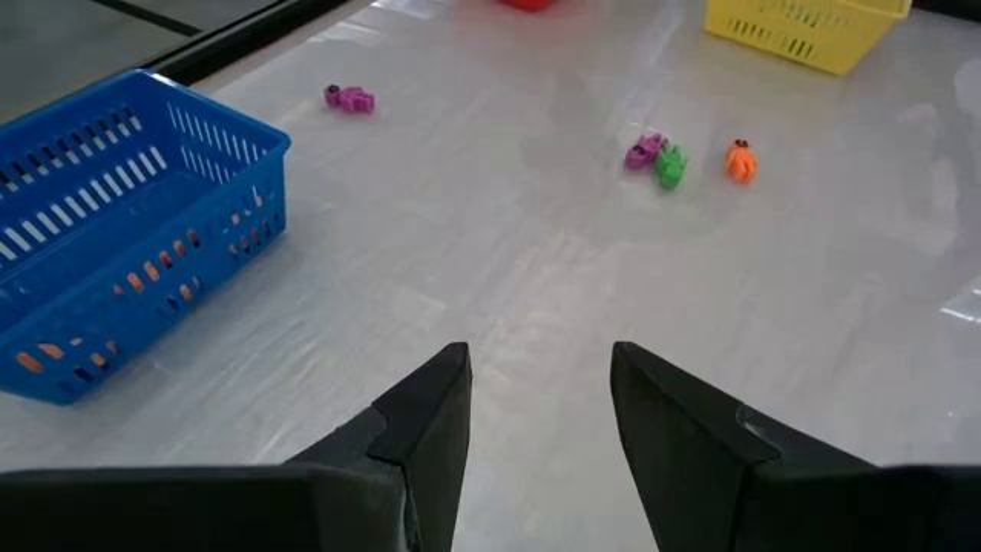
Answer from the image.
[request] How far apart are the jaw tips and the blue basket at <144, 206>? I need it in centimeters.
[reply] 24.5 centimetres
[request] Measured only along the gripper's pointing direction, how far away from the fingertips is the small green trinket at <672, 161>? I need it in centimeters.
[reply] 21.6 centimetres
[request] Using the camera on the wrist, should the hand be nudged up or down to point right at the small green trinket at <672, 161>?
[reply] up
[request] gripper to the small green trinket at <672, 161>: go left or go right?
[reply] right
